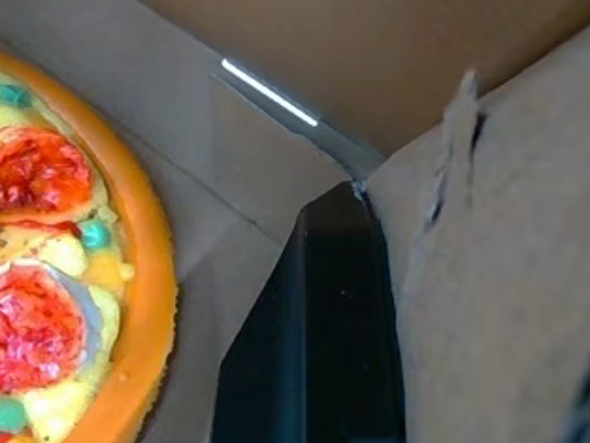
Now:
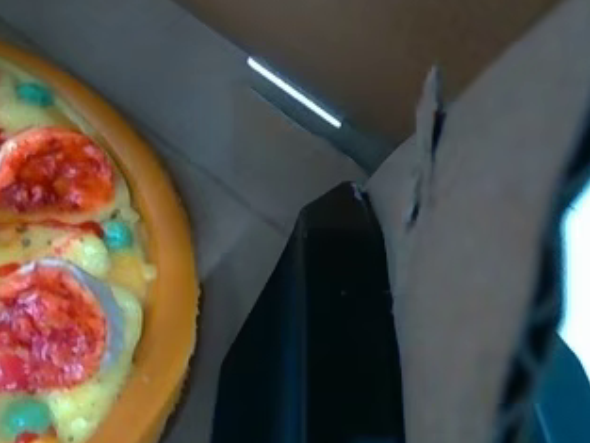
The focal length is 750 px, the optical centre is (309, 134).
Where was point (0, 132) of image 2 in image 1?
out of view
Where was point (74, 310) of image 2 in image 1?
[50, 309]
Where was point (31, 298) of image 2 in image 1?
[6, 299]
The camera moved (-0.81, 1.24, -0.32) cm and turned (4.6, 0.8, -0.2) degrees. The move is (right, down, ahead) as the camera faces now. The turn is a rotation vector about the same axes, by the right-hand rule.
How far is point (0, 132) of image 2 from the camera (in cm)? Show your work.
In image 1: out of view, so can't triangulate
Estimated depth ≈ 18.1 cm
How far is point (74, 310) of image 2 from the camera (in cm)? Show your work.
In image 1: (50, 309)
Lens distortion: small
With the camera's turn undone = (50, 309) rotated by (-4.6, -0.8, 0.2) degrees = (32, 374)
Disparity in y = 374 − 310 = 64 px
Pixels from centre = 374 − 134 = 240 px
Depth = (focal length × move down − pixels from centre × move ahead) ÷ disparity = (750 × 1.24 − 240 × (-0.32)) ÷ 64 = (930 − (-76.8)) ÷ 64 = 1006.8 ÷ 64 = 15.7 cm
